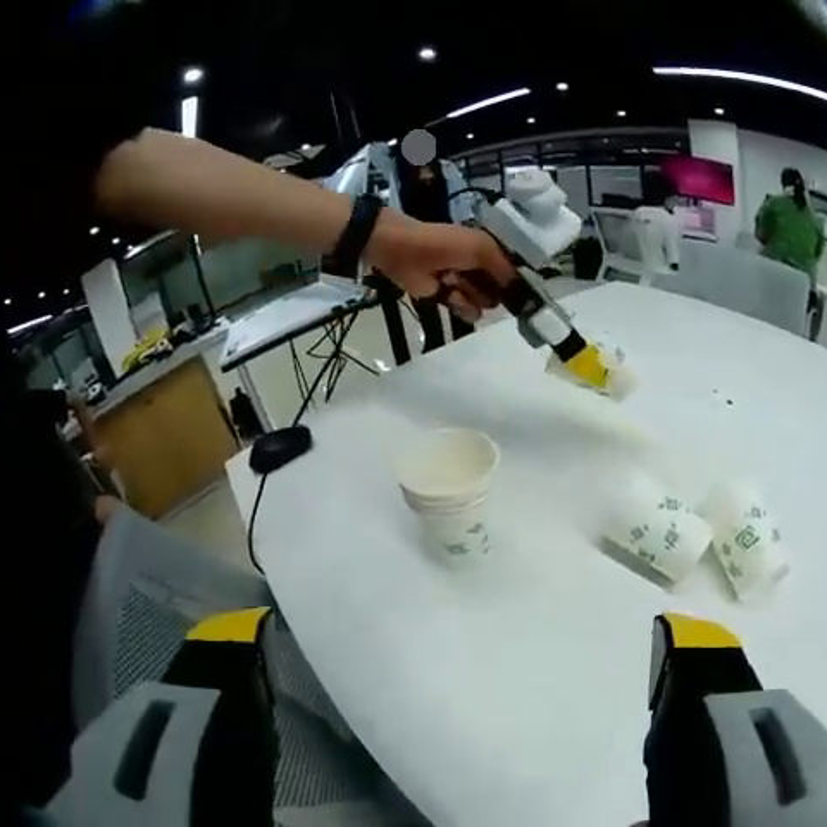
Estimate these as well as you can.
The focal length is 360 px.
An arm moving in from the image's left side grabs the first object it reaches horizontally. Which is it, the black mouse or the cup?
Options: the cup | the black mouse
the black mouse
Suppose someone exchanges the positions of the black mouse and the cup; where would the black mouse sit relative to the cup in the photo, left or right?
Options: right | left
right
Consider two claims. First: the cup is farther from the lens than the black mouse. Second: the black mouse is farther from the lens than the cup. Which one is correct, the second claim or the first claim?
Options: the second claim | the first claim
the second claim
